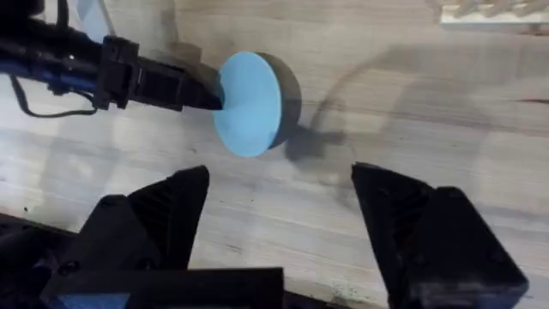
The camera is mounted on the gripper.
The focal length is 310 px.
### The light blue plate at 249,118 — how long is it? Reply in plain English.
The longest measurement of the light blue plate at 249,118 is around 113mm.

